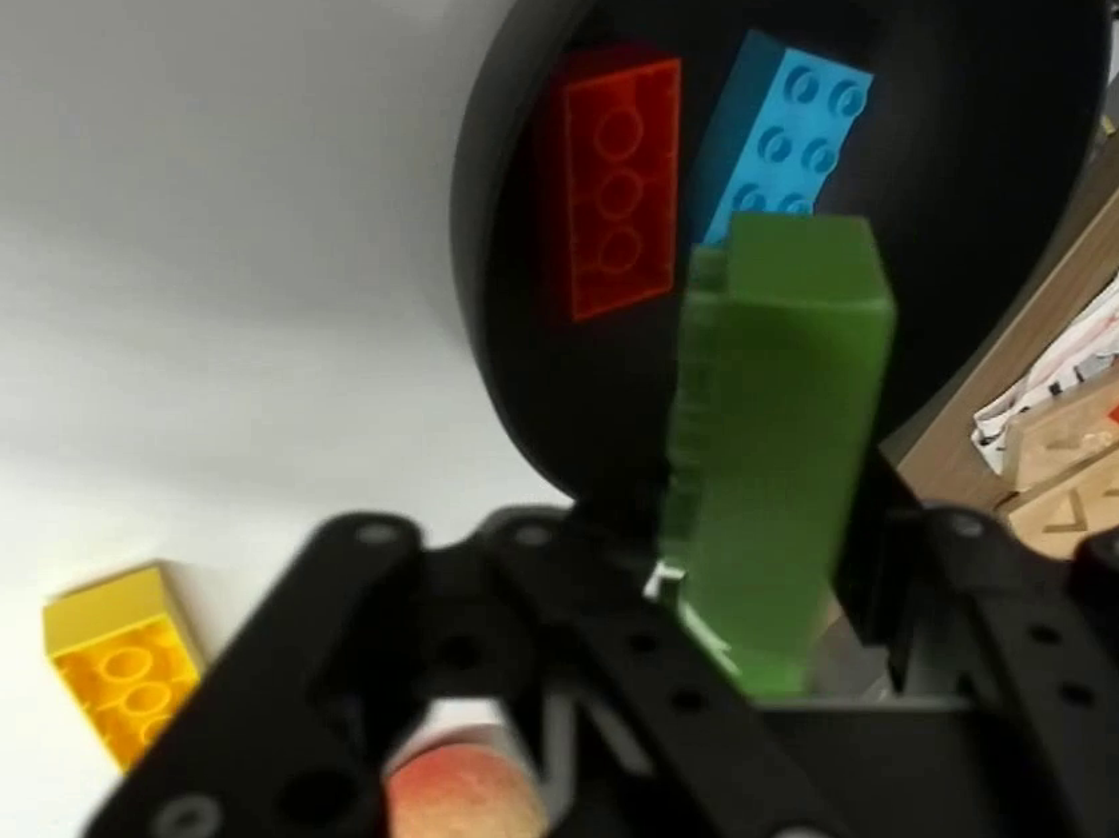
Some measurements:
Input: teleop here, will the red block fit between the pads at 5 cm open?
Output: yes
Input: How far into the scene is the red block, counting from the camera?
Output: I'd estimate 24 cm.
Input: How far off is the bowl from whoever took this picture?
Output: Its depth is about 26 cm.
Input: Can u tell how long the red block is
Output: Maybe 6 cm.
